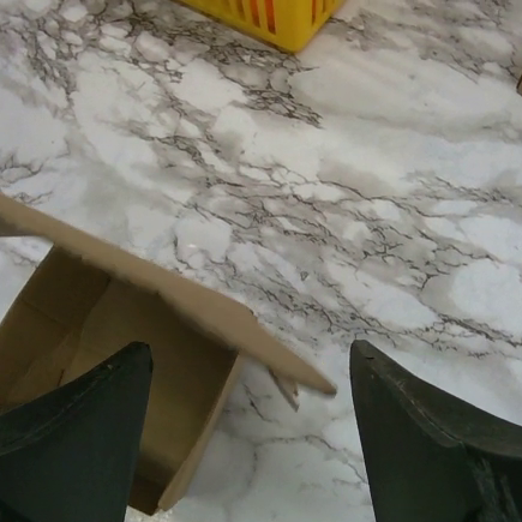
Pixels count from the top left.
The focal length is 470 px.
Would a move to the left bring the gripper in line with the yellow basket at 283,23?
1) No
2) Yes
Answer: 1
Project the fingertip-to-yellow basket at 283,23 vector onto the approach axis: how long is it?
1) 28.3 cm
2) 42.4 cm
3) 63.4 cm
Answer: 1
I need to line up with the box at 94,299. How far sideways?
1) 10.3 cm left
2) 10.3 cm right
Answer: 1
